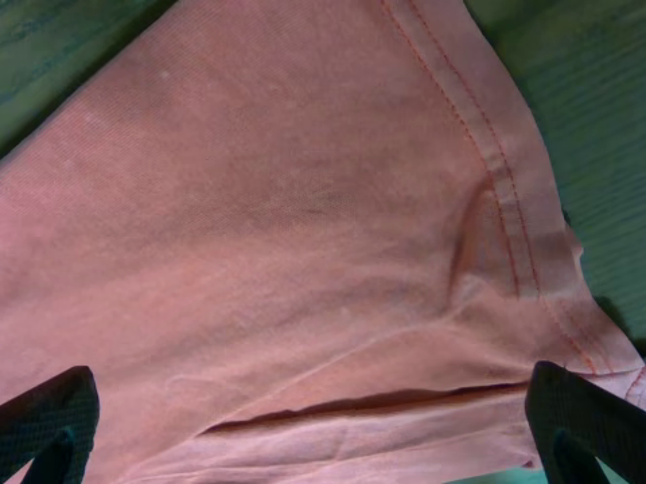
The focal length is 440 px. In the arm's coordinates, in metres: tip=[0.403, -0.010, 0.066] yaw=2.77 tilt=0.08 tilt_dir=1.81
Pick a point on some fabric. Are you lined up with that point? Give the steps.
Fabric: at (268, 237)
Spot straight below the gripper: (299, 235)
Error right in the image ≈ -0.011 m
Error up in the image ≈ -0.001 m
Image right, in the arm's axes = (cos(yaw), sin(yaw)) = (cos(2.77), sin(2.77)) = (-0.932, 0.363)
Image up, in the arm's axes = (-sin(yaw), cos(yaw)) = (-0.363, -0.932)
Move = error right × image right + error up × image up = -0.011 × (-0.932, 0.363) + (-0.001) × (-0.363, -0.932) = (0.011, -0.003) m
Target = tip + move = (0.403, -0.010) + (0.011, -0.003) = (0.414, -0.013) m
Distance to move = √(0.011² + (-0.003)²) = 0.011 m
Lined up (within 0.02 m)? 0.011 < 0.02, so yes
